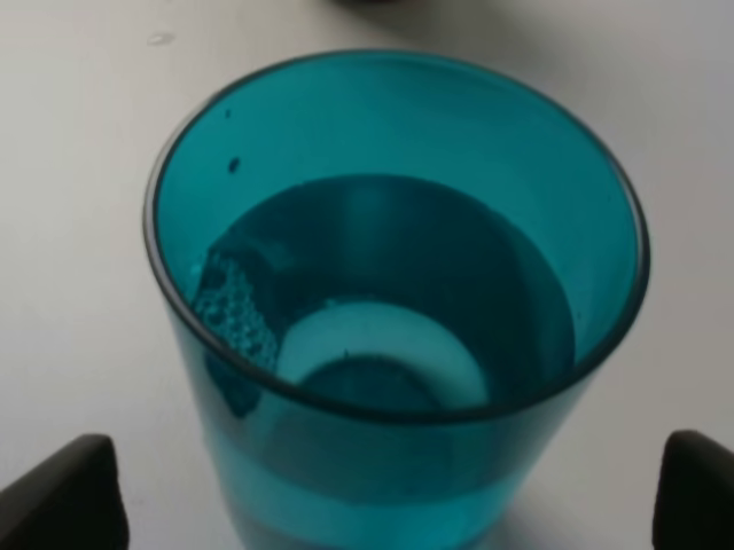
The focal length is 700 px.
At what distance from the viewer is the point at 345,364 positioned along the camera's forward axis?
0.576ft

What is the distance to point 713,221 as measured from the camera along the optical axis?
244mm

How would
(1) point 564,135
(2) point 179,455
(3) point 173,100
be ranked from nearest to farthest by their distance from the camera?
(1) point 564,135 < (2) point 179,455 < (3) point 173,100

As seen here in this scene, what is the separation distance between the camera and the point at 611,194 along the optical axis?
10.9cm

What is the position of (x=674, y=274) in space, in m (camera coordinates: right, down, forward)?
(0.100, -0.001, 0.230)

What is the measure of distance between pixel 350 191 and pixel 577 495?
105 millimetres

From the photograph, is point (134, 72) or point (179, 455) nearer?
point (179, 455)

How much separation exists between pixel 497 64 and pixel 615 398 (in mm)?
148

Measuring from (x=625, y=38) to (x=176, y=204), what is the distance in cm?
25.4

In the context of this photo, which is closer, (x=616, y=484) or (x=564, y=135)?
(x=564, y=135)

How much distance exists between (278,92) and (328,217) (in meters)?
0.034

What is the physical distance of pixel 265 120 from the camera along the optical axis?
0.391ft

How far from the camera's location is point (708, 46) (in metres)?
0.300

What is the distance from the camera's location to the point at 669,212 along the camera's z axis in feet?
0.804

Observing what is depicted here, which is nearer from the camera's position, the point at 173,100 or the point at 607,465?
the point at 607,465

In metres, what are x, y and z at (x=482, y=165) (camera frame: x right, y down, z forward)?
(0.021, -0.021, 0.132)

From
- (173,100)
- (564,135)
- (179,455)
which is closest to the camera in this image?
(564,135)

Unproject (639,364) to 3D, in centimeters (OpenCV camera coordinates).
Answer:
(8.0, 2.6, 21.0)

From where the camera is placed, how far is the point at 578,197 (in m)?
0.117

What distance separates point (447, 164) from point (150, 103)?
0.537 feet

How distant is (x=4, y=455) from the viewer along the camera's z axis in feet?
0.597

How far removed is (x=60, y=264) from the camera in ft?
0.714
